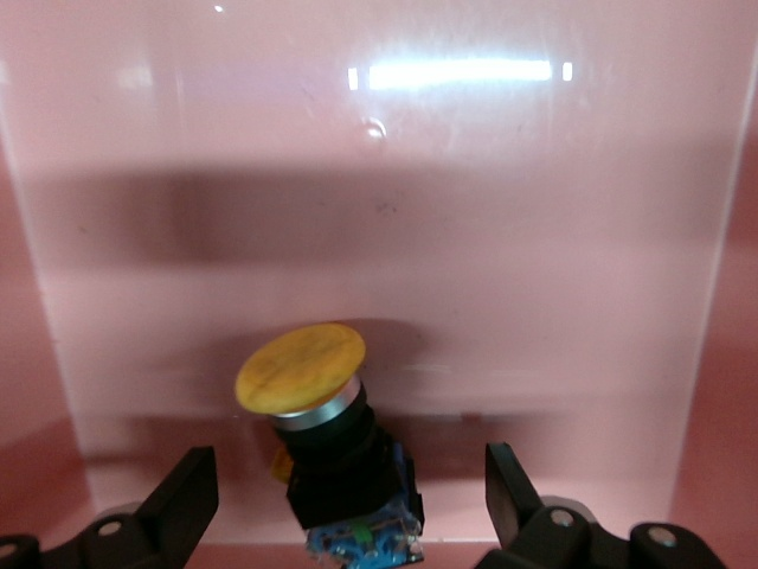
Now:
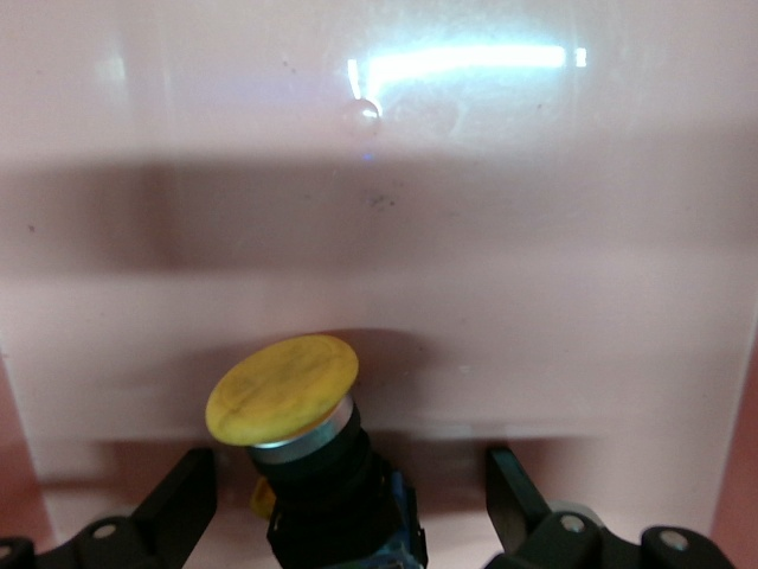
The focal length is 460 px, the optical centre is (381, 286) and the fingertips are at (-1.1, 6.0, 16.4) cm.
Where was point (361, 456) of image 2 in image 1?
[367, 427]
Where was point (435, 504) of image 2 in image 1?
[431, 472]
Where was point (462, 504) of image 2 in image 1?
[455, 473]
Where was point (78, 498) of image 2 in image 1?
[116, 471]
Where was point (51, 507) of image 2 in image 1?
[92, 479]
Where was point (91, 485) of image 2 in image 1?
[128, 458]
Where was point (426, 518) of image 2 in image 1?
[423, 484]
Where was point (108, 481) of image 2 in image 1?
[142, 455]
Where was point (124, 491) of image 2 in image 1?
[156, 464]
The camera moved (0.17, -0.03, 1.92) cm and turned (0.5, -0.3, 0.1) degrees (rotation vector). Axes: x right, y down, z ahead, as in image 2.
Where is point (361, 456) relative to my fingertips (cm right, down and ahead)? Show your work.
In image 1: (367, 427)
Lens distortion: small
Corrected for the turn = (367, 427) rotated by (-0.5, 0.3, -0.1) degrees = (370, 431)
Shift in y = 431 - 456 = -25 px
Pixels from centre = 431 - 286 = 145 px
Depth = (focal length * move down - pixels from centre * move ahead) / shift = (460 * (-0.03) - 145 * 1.92) / (-25) = (-13.8 - 278.4) / (-25) = -292.2 / (-25) = 11.7 cm
Right of the camera = (x - centre x) * depth / focal length = (361 - 381) * 11.7 / 460 = -0.5 cm
Down from the camera = (y - centre y) * depth / focal length = (456 - 286) * 11.7 / 460 = 4.3 cm
Offset = (right, down, depth) - fingertips = (-0.5, 4.3, 11.7) - (-1.1, 6.0, 16.4) = (0.6, -1.7, -4.7) cm
Between the fingers? no
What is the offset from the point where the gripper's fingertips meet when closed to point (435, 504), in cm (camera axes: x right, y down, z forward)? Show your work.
In image 1: (431, 472)
Lens distortion: small
Corrected for the turn = (431, 472) rotated by (-0.5, 0.3, -0.1) degrees = (434, 477)
Shift in y = 477 - 504 = -27 px
Pixels from centre = 477 - 286 = 191 px
Depth = (focal length * move down - pixels from centre * move ahead) / shift = (460 * (-0.03) - 191 * 1.92) / (-27) = (-13.8 - 366.72) / (-27) = -380.52 / (-27) = 14.1 cm
Right of the camera = (x - centre x) * depth / focal length = (435 - 381) * 14.1 / 460 = 1.7 cm
Down from the camera = (y - centre y) * depth / focal length = (504 - 286) * 14.1 / 460 = 6.7 cm
Offset = (right, down, depth) - fingertips = (1.7, 6.7, 14.1) - (-1.1, 6.0, 16.4) = (2.8, 0.7, -2.3) cm
Between the fingers? maybe
